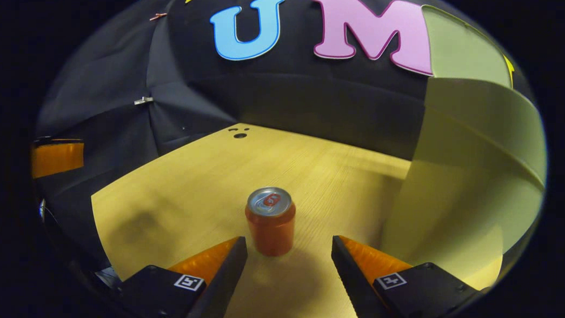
For my depth test, please say which of the point at column 310, row 200 and the point at column 227, row 174 is the farther object.
The point at column 227, row 174
Need to know if the point at column 216, row 214 is further from the camera than the point at column 223, row 44. (yes/no)
No
So how far away from us is the point at column 138, row 178 in this picture in m?
0.415 m
